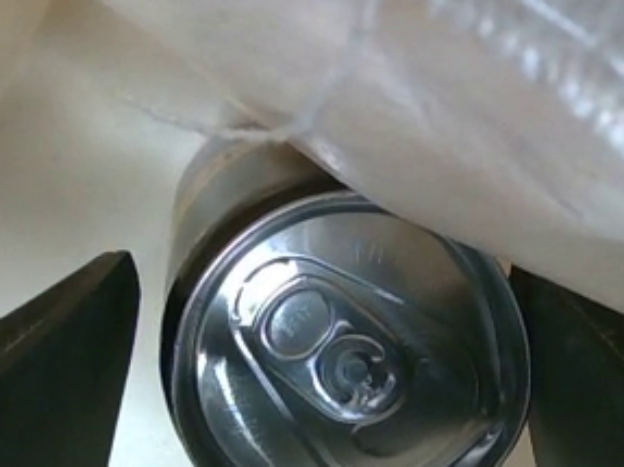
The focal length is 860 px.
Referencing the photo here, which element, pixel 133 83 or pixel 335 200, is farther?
pixel 133 83

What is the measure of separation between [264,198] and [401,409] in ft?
0.121

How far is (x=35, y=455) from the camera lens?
0.344ft

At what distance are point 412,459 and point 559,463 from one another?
2.5cm

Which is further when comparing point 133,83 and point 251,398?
point 133,83

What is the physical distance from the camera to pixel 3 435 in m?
0.095

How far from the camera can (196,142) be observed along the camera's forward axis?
25.8 cm

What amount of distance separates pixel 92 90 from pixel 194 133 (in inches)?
1.26

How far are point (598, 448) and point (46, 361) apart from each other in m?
0.066

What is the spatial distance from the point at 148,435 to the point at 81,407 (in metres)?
0.163

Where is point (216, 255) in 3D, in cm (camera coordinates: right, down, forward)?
(-1.3, 0.3, 12.1)

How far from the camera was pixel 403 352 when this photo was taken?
0.410 ft

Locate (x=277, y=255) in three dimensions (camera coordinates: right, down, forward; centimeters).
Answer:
(-0.5, 0.3, 12.2)

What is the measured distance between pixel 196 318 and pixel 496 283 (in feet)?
0.141

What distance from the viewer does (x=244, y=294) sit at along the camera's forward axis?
0.402ft

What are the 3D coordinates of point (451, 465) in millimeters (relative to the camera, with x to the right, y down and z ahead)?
(21, 35, 131)

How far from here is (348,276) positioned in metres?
0.123

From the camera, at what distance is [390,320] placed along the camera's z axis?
4.88 inches

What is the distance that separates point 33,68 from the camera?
245 mm

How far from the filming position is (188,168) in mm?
258
